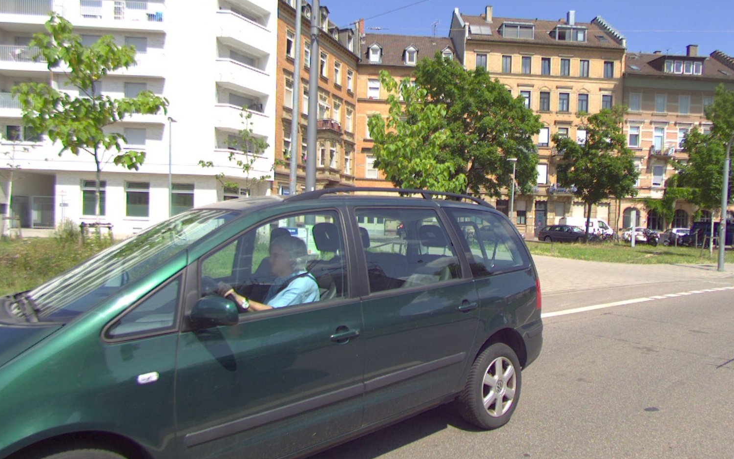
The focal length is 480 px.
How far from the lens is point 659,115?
47.0 metres

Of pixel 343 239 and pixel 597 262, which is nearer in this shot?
pixel 343 239

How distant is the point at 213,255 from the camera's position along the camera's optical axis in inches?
94.6

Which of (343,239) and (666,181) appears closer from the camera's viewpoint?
(343,239)

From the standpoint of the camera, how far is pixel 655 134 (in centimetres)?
4720

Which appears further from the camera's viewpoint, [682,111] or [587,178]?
[682,111]

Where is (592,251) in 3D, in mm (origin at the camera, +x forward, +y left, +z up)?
(25188, -11923, -1132)

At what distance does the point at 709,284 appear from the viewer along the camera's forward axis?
46.0ft

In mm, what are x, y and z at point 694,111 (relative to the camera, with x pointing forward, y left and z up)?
(47220, -32682, 11307)

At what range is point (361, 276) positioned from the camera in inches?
178

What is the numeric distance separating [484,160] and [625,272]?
61.2 feet

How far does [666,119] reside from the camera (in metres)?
47.1

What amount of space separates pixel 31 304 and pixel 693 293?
13.7m

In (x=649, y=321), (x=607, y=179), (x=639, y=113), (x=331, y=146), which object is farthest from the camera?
(x=639, y=113)

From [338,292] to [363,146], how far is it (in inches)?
1673

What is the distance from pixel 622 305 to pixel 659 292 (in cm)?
309

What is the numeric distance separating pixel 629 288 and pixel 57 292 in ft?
42.7

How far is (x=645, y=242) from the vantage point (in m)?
32.6

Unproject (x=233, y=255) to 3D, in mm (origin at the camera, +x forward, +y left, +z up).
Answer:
(2590, 704, -133)

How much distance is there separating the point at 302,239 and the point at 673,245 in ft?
120

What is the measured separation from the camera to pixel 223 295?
395 cm

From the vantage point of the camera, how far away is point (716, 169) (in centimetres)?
2378

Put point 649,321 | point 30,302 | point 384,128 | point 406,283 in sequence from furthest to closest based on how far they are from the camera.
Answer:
point 384,128 → point 649,321 → point 406,283 → point 30,302
